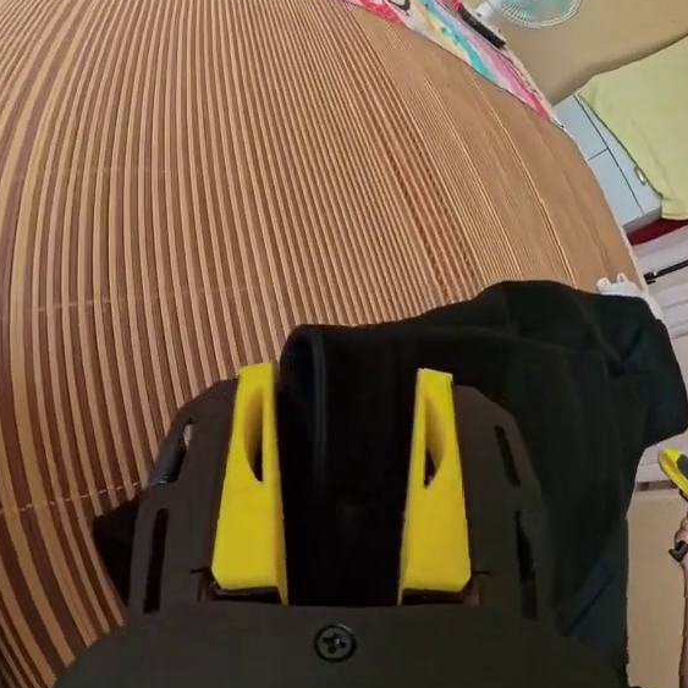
Query: How much is the distance from the surface at <120, 445> to the surface at <592, 221>? Roughly is fine.
Result: They're about 45 inches apart.
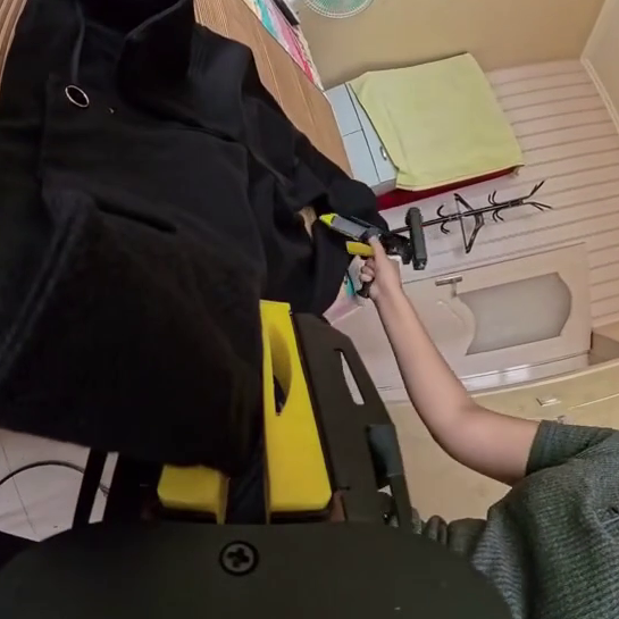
Query: How much is the distance from the surface at <42, 493> to the surface at <434, 165>? Roughly is fine.
Result: They're about 120 inches apart.
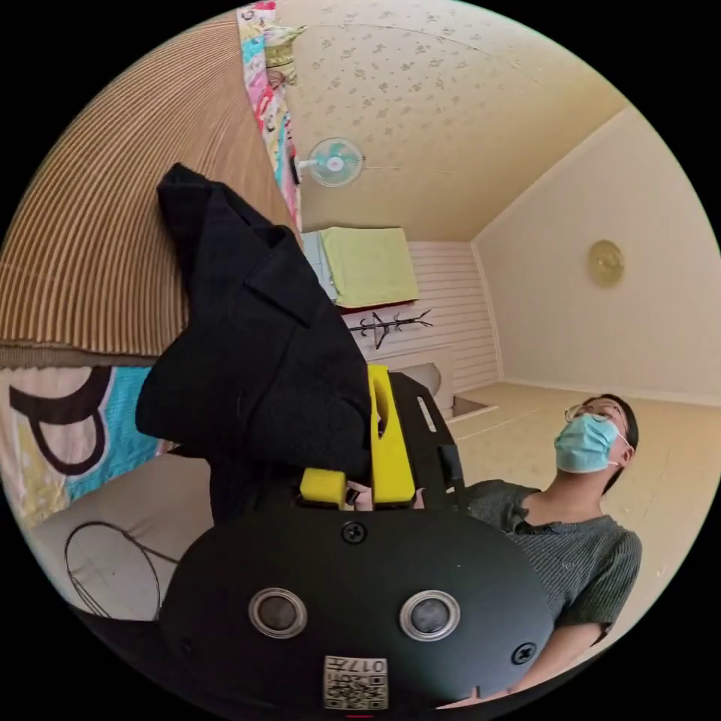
Query: How much is the distance from the surface at <336, 247> to the surface at <455, 279>? Roughly is fine.
Result: They're about 81 inches apart.
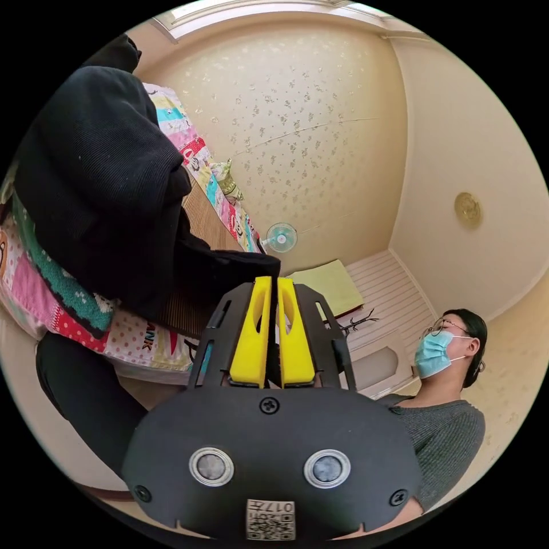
Query: How much is the distance from the surface at <405, 320> to the surface at <261, 243>? Roughly is fine.
Result: They're about 128 inches apart.
